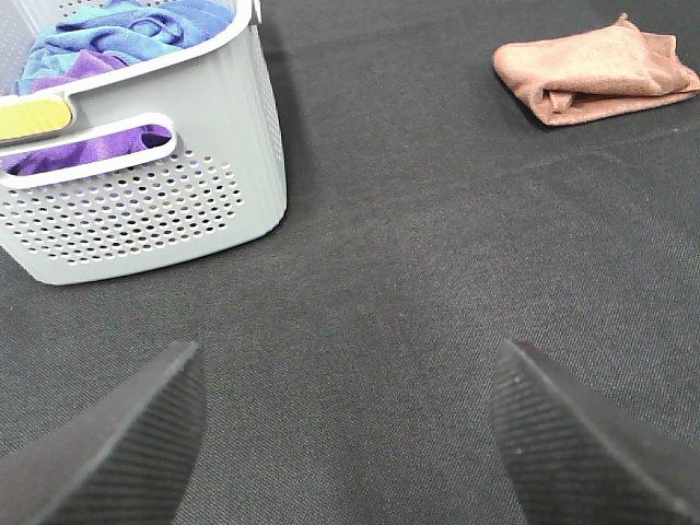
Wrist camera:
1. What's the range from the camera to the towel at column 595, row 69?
0.543 metres.
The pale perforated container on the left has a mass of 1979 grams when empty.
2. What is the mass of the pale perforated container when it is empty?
1979 grams
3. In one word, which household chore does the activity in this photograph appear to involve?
Laundry
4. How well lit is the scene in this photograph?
The scene is brightly and fairly evenly lit.
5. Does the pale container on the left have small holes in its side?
Yes, the side of the container has many small holes.
